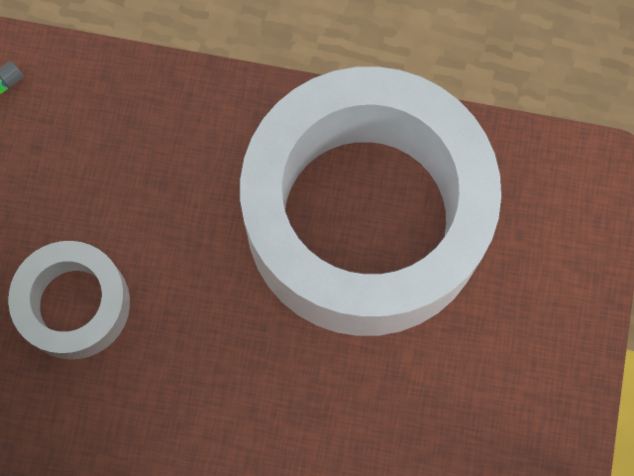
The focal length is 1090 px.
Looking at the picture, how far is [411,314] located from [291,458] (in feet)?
0.281

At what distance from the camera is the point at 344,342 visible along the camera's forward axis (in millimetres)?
499

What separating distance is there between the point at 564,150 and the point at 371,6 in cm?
89.3

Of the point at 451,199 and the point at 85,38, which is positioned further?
the point at 85,38

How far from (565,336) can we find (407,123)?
121 millimetres

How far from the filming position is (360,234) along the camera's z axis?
512mm

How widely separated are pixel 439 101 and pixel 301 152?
0.216ft

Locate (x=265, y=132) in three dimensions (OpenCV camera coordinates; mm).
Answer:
(-22, -46, 474)

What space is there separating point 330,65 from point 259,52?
91mm

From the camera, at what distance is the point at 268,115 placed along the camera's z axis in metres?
0.476

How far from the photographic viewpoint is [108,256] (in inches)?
20.05

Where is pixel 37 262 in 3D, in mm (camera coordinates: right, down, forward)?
(-125, 11, 489)

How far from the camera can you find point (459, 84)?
1.352 metres

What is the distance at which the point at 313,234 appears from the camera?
51.2 centimetres

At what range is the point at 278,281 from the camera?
1.513 feet

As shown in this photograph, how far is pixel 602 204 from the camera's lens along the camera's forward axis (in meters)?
0.517

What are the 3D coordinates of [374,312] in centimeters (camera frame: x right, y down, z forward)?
(2.4, 3.1, 45.4)

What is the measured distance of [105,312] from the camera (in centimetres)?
48.3

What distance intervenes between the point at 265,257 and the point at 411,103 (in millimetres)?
93

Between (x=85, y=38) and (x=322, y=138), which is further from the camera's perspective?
(x=85, y=38)

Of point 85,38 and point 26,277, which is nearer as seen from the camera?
point 26,277
